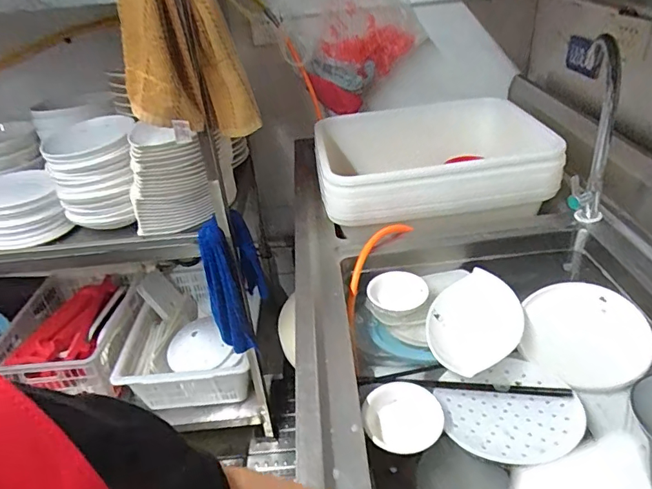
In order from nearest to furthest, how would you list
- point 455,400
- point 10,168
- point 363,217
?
point 455,400 < point 363,217 < point 10,168

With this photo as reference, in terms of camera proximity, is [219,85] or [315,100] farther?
[315,100]

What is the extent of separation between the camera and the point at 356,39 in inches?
48.23

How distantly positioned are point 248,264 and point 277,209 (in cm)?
38.5

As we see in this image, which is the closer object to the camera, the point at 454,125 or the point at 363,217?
the point at 363,217

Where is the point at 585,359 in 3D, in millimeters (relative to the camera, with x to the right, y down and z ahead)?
(417, 185, 738)

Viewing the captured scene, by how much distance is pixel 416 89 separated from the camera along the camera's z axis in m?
1.465

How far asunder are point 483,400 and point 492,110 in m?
0.918

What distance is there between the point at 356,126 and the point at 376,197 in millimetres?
397

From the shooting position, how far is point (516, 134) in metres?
1.361

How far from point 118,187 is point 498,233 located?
0.839 meters

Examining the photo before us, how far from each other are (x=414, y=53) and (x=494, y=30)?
0.901 ft

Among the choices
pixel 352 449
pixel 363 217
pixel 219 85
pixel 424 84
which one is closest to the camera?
pixel 352 449

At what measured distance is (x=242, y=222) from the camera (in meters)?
1.152

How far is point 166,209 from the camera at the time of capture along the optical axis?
1.066 metres

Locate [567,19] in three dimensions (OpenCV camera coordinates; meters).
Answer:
(0.615, -0.575, 1.173)

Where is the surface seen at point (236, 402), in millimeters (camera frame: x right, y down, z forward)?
(-276, 487, 1418)

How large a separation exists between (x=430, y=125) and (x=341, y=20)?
0.380 m

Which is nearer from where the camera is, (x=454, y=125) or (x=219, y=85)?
(x=219, y=85)

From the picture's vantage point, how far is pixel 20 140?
131.3cm

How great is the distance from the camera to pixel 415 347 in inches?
31.11

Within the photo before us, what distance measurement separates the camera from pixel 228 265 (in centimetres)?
113.6

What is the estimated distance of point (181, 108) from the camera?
878 mm
